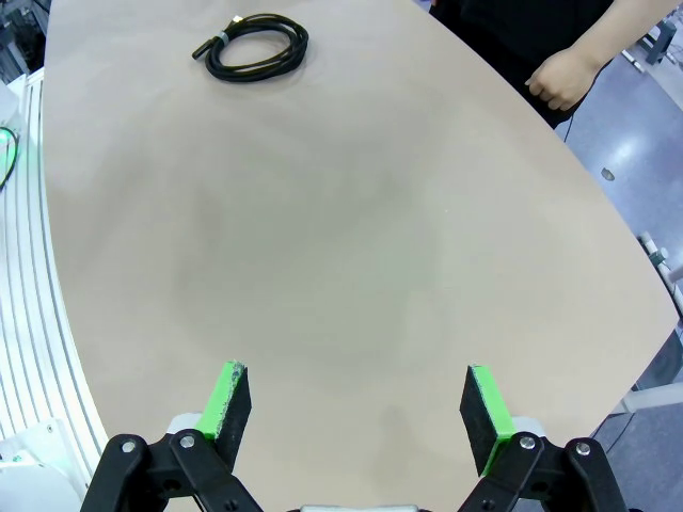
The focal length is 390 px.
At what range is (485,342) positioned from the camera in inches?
12.78

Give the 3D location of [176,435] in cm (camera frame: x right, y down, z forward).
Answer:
(-4.5, 4.6, 9.0)

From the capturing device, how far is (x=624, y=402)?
747mm

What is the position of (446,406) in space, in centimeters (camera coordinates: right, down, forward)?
(8.6, 12.0, 30.2)

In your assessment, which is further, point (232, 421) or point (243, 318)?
point (243, 318)

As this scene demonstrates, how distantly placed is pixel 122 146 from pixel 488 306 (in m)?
0.431

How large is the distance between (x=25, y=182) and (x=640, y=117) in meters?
2.817

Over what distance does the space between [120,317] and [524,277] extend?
15.22 inches

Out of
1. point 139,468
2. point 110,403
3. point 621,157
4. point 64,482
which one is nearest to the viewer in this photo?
point 139,468

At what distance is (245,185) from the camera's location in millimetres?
370

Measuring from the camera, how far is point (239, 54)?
447 mm

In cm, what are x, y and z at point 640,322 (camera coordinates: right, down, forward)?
(33.4, 6.5, 33.9)

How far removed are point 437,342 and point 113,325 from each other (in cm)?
29.3

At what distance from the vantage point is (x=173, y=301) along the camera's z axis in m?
0.322

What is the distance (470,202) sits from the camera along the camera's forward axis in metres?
0.378

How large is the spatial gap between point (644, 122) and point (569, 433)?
2.415 metres

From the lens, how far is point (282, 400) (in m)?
0.297

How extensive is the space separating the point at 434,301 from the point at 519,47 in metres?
0.540

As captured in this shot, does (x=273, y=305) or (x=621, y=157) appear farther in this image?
(x=621, y=157)

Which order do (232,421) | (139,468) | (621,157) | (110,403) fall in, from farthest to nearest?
(621,157)
(110,403)
(232,421)
(139,468)

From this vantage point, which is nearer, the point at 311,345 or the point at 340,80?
the point at 311,345

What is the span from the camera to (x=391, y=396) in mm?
304

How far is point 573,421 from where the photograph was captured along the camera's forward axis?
29.9 cm
